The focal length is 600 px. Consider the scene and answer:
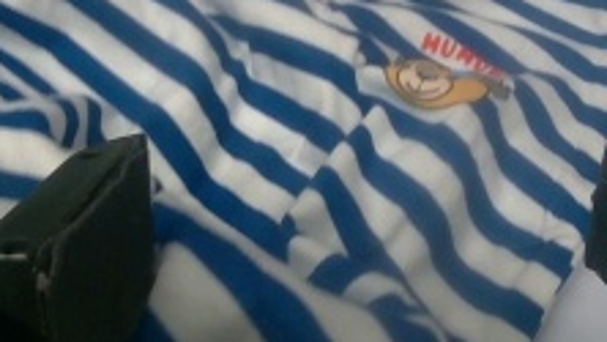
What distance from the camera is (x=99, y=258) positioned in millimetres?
76

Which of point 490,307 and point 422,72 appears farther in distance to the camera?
point 422,72

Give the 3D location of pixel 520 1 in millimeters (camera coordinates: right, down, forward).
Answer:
(83, -64, 221)

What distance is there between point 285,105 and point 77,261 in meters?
0.121

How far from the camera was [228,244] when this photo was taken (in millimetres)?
110

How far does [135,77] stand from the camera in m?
0.187

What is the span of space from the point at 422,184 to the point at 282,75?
2.30 inches

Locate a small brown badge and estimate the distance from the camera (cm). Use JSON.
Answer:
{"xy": [444, 75], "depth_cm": 19.0}

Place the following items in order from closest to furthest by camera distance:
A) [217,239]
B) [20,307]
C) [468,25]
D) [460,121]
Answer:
[20,307] < [217,239] < [460,121] < [468,25]

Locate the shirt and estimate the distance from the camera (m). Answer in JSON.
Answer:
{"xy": [280, 113], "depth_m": 0.184}

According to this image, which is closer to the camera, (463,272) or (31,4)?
(463,272)

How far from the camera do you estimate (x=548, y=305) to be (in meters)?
0.151

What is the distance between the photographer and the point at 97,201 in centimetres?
7.7

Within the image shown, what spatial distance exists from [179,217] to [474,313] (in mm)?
78

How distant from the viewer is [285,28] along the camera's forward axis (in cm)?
20.0

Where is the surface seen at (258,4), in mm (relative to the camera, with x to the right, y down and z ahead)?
(-16, -59, 207)

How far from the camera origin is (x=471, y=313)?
14.9 cm

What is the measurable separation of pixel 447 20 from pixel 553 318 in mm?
109

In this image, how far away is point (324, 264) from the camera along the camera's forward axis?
13.8 cm
